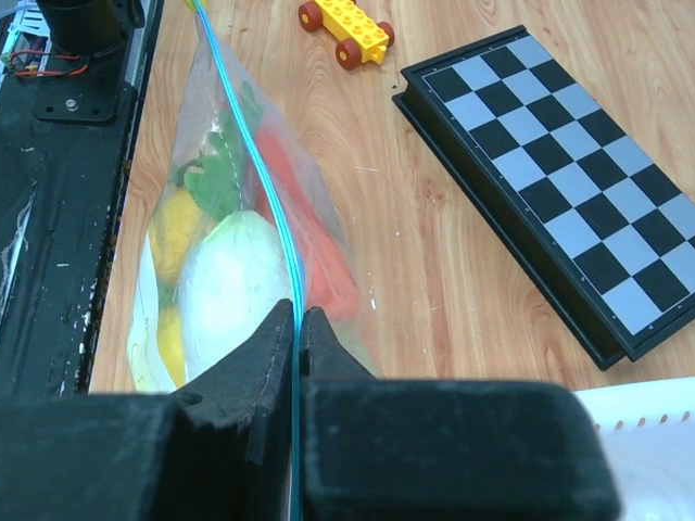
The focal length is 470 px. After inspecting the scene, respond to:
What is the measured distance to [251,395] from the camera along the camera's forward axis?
76mm

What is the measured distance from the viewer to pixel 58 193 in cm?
37.6

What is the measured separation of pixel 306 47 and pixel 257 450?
496 millimetres

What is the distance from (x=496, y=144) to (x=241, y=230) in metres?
0.304

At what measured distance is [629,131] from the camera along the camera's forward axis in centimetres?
50.8

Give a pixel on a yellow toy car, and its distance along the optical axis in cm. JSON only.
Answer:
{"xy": [346, 30], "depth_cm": 46.8}

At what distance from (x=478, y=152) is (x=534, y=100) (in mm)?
93

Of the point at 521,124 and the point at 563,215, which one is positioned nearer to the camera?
the point at 563,215

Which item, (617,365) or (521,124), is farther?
(521,124)

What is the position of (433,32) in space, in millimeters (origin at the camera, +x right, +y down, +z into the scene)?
(96, -257, 526)

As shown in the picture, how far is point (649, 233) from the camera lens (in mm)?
407

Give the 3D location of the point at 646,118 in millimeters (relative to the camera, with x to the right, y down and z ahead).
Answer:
(322, -153, 519)

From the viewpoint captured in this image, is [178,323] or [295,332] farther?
[178,323]

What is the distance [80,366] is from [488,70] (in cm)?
44.4

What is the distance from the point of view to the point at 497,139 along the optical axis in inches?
16.77

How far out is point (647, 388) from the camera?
8.93 inches

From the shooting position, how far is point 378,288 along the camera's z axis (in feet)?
1.280

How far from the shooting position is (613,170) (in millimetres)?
430
